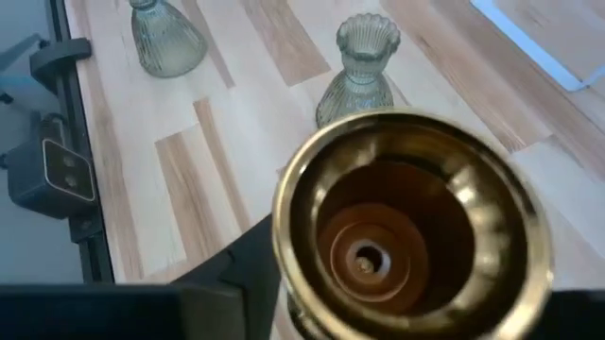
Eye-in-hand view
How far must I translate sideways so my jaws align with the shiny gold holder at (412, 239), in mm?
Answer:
Right: 18 millimeters.
